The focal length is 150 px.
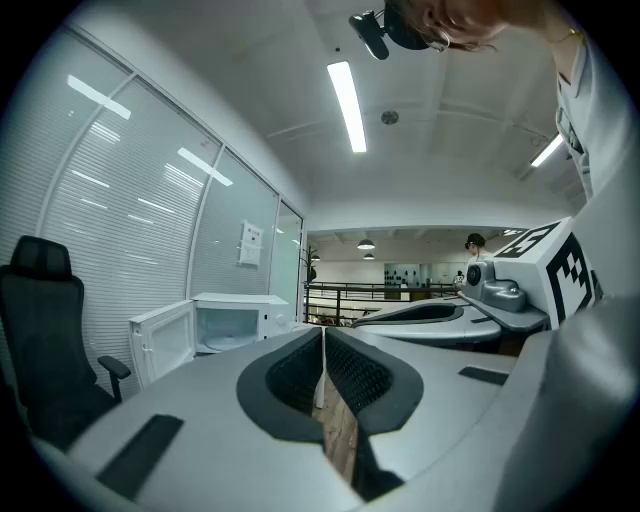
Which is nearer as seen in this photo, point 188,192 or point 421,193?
point 188,192

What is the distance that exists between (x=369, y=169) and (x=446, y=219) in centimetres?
178.9

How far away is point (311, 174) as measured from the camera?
3071 mm

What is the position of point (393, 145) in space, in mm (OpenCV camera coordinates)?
(1294, -1952, 2238)

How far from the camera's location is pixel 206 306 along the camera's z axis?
1.688 feet

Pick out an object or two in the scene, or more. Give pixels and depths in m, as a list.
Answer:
- open microwave (235, 319): 0.750 m

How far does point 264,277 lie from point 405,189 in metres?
2.86

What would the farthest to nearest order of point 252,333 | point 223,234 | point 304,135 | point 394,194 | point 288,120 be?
point 394,194 → point 304,135 → point 288,120 → point 223,234 → point 252,333

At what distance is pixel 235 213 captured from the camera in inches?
54.89

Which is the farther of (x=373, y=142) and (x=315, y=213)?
(x=315, y=213)

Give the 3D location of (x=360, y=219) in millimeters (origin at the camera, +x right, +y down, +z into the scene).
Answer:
(713, -624, 2701)

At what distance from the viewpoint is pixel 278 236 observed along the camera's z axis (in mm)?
2167

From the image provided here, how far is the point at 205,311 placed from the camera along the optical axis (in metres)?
0.68

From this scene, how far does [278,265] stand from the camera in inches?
84.63

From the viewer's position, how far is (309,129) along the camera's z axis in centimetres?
186.2

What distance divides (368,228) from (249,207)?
2000mm

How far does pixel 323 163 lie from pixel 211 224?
2.44m

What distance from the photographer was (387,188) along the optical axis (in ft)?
8.68
